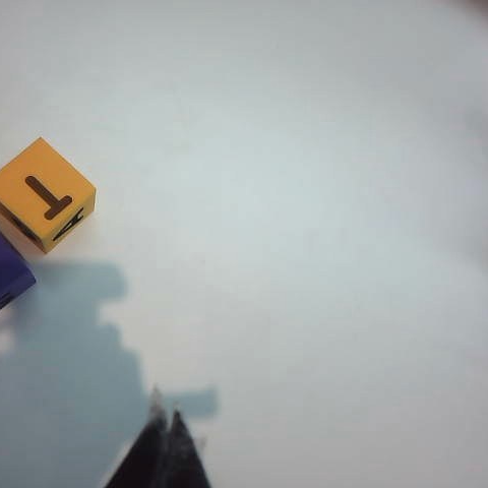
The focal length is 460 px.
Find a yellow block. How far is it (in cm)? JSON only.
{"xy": [39, 190], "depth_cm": 30.4}
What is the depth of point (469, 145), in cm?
48.4
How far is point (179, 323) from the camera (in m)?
0.36
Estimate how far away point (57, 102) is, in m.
0.37
